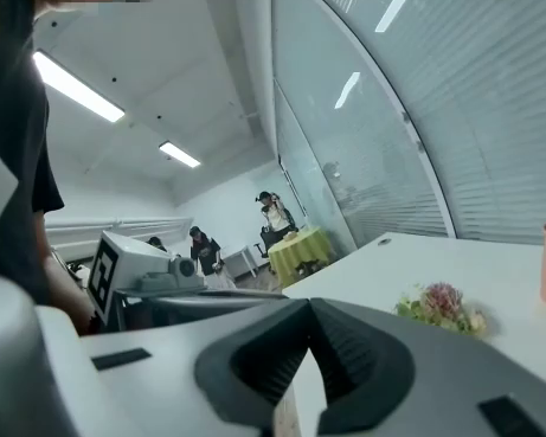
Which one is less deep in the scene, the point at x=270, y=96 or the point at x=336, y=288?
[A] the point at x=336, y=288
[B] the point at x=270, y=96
A
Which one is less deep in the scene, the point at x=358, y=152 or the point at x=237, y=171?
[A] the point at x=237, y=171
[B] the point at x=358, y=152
B
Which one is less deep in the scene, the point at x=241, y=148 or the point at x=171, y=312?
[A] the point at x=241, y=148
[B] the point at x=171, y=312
B
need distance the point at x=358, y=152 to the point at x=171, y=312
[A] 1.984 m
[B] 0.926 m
B
